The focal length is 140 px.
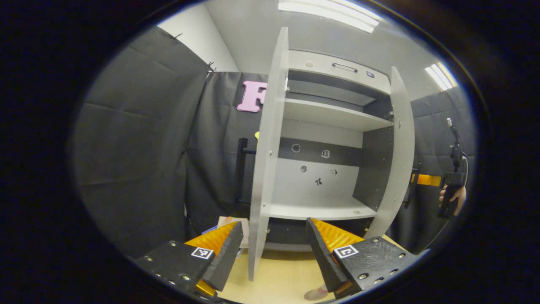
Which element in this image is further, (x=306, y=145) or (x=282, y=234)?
(x=306, y=145)

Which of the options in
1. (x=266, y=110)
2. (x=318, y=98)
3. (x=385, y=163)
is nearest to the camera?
(x=266, y=110)

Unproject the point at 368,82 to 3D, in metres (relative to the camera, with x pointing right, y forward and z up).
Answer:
(0.448, 0.398, 0.369)

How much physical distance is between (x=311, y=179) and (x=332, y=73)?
2.027 feet

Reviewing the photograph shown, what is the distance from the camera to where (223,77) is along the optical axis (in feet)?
3.262

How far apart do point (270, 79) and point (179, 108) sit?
0.917 metres

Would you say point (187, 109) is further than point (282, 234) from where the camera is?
Yes

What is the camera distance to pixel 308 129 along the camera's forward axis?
2.337 ft

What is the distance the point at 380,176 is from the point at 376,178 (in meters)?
0.033

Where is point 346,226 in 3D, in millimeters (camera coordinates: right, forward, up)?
(448, 587, -475)

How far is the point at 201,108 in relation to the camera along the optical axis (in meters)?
0.934

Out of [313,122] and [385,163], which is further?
[313,122]

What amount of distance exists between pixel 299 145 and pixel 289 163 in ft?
0.407

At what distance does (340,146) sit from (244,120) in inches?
28.27

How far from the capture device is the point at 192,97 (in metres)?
0.871

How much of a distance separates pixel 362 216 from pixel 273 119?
576mm

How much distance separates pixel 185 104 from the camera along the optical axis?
81.5 centimetres

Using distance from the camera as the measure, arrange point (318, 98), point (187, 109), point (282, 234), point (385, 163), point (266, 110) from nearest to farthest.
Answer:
point (266, 110)
point (385, 163)
point (282, 234)
point (318, 98)
point (187, 109)

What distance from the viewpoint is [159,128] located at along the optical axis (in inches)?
25.15

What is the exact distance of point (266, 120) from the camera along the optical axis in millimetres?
182

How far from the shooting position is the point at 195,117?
0.916 m

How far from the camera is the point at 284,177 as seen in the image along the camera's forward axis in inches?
29.01

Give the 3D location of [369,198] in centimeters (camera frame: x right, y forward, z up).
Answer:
(50.5, 51.2, -25.3)
